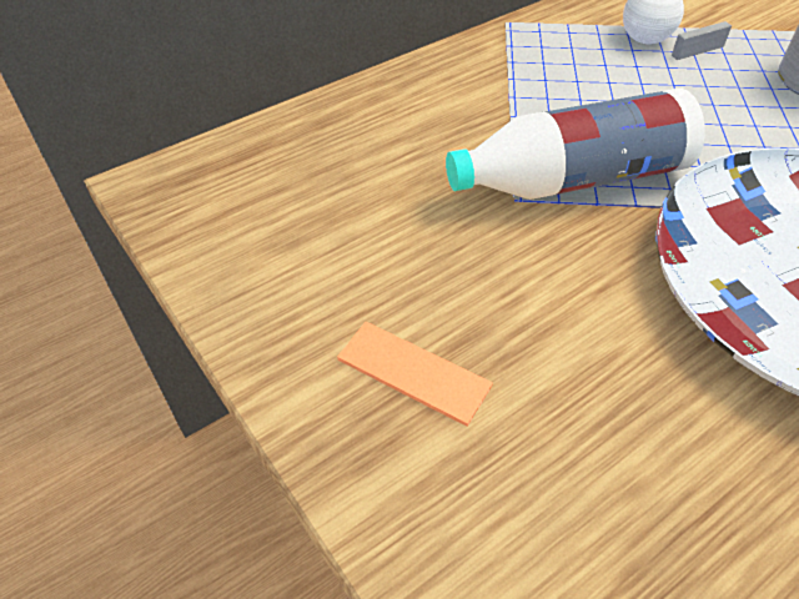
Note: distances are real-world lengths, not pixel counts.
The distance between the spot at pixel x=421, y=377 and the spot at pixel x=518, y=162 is 18 centimeters.
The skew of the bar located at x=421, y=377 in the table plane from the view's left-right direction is 31°.
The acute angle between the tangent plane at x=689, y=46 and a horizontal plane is 89°.
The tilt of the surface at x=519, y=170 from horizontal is 70°.
